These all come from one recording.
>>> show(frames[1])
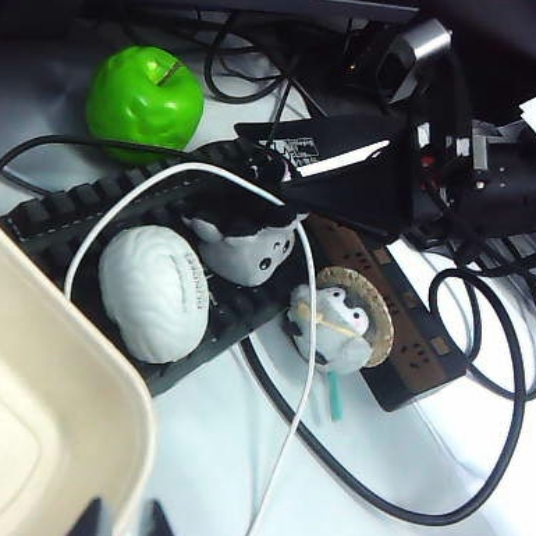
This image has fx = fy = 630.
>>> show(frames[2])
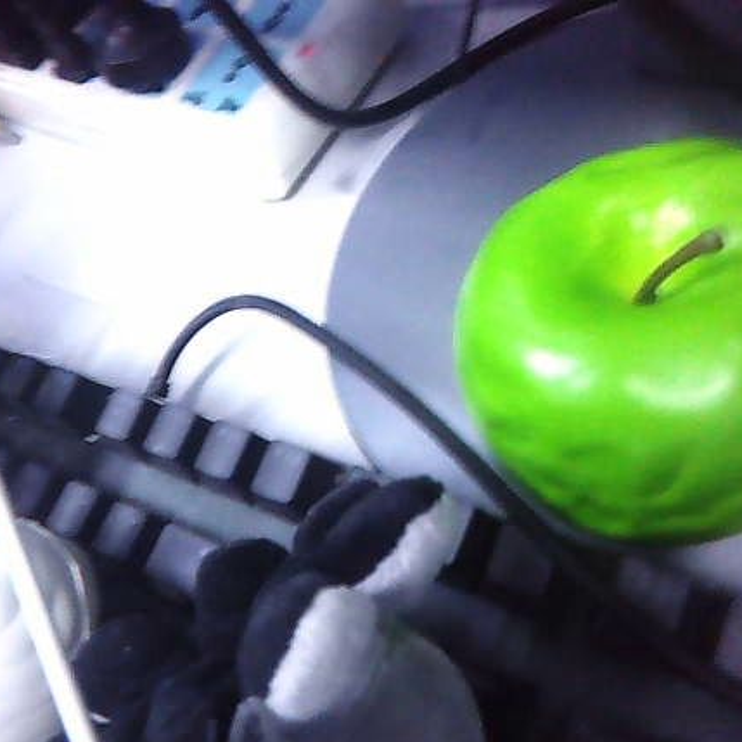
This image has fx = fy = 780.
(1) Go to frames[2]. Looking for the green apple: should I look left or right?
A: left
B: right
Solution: B
